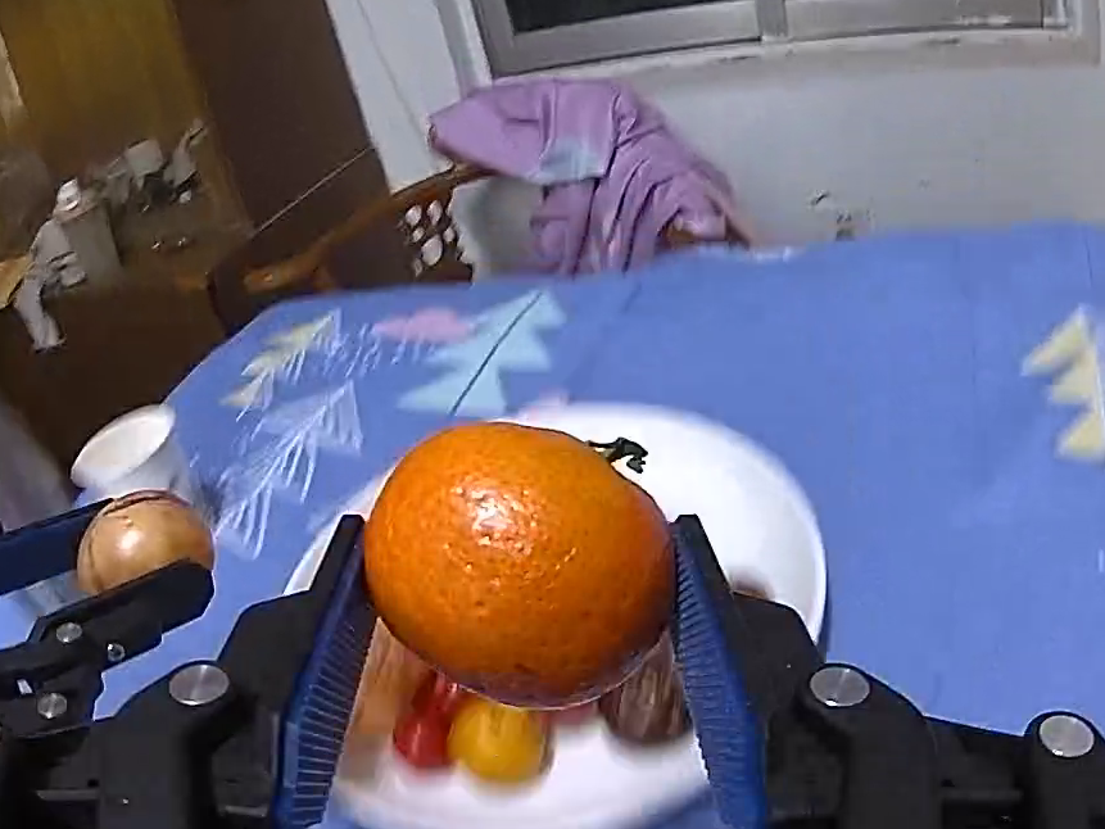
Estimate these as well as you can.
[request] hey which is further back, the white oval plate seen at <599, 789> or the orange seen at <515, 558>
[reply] white oval plate
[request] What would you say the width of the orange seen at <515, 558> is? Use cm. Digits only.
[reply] 4.3
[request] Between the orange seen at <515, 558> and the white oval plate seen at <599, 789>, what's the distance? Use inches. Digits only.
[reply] 9.0
